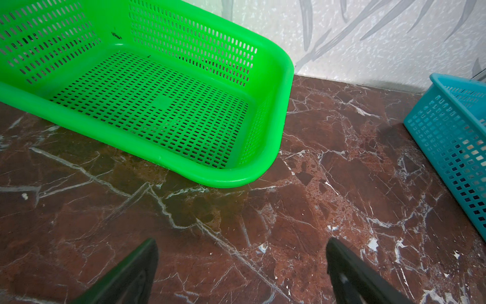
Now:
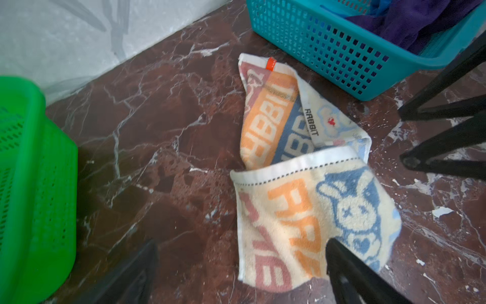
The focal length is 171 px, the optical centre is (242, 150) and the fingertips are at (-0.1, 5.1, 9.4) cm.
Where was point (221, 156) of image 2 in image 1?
[352, 192]
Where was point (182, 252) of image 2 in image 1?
[302, 236]
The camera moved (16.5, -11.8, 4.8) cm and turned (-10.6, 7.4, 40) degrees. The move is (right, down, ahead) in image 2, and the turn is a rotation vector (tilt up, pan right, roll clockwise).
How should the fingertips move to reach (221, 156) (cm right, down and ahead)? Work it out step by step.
Match in image 1: (352, 192)
Lens distortion: small
Without the rotation = (352, 192) rotated by (10.6, -7.4, -40) degrees = (316, 92)
Shift in x = 316 − 221 = 95 px
Pixels from centre = 316 − 242 = 74 px
Depth = (focal length × move right − pixels from centre × move ahead) ÷ shift = (171 × 16.5 − 74 × 4.8) ÷ 95 = (2821.5 − 355.2) ÷ 95 = 2466.3 ÷ 95 = 26.0 cm
Right of the camera ≈ -3.1 cm
Down from the camera ≈ 0.7 cm
Offset = (right, down, depth) − fingertips = (-3.1, 0.7, 26.0) − (-0.1, 5.1, 9.4) = (-3.0, -4.4, 16.6) cm
Would closing now pinch that exact spot? no
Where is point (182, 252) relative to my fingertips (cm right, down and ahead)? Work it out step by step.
Match in image 1: (302, 236)
Lens distortion: small
Without the rotation = (302, 236) rotated by (10.6, -7.4, -40) degrees = (304, 154)
Shift in x = 304 − 182 = 122 px
Pixels from centre = 304 − 242 = 62 px
Depth = (focal length × move right − pixels from centre × move ahead) ÷ shift = (171 × 16.5 − 62 × 4.8) ÷ 122 = (2821.5 − 297.6) ÷ 122 = 2523.9 ÷ 122 = 20.7 cm
Right of the camera ≈ -7.3 cm
Down from the camera ≈ 11.5 cm
Offset = (right, down, depth) − fingertips = (-7.3, 11.5, 20.7) − (-0.1, 5.1, 9.4) = (-7.2, 6.4, 11.3) cm
Would closing now pinch that exact spot? no
